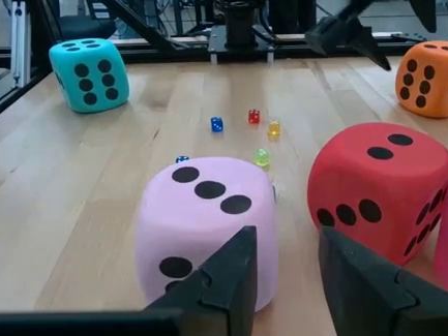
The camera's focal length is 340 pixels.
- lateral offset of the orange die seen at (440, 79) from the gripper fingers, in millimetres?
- 213 millimetres to the right
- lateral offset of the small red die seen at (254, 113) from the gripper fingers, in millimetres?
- 19 millimetres to the left
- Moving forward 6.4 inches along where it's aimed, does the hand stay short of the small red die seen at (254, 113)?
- yes
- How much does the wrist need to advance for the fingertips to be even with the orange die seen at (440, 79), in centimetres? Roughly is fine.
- 34 centimetres
